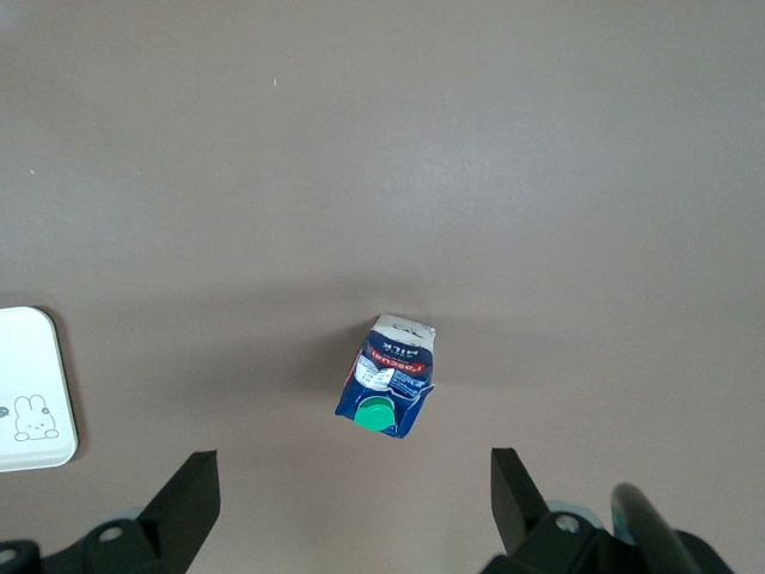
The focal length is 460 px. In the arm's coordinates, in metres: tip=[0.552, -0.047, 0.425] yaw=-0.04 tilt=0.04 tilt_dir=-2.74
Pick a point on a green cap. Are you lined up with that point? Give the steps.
Green cap: pixel (375, 415)
Going straight down, the gripper lands at: (386, 290)
Error right in the picture: about -0.005 m
Error up in the picture: about -0.082 m
Picture right, in the arm's axes = (cos(yaw), sin(yaw)) = (cos(-0.04), sin(-0.04)) = (0.999, -0.040)
Picture up, in the arm's axes = (-sin(yaw), cos(yaw)) = (0.040, 0.999)
Move = error right * picture right + error up * picture up = -0.005 * (0.999, -0.040) + (-0.082) * (0.040, 0.999) = (-0.008, -0.082) m
New position = tip + move = (0.552, -0.047) + (-0.008, -0.082) = (0.544, -0.129) m
Length of the move = sqrt((-0.008)^2 + (-0.082)^2) = 0.082 m
Lined up (within 0.02 m)? 0.082 >= 0.02, so no
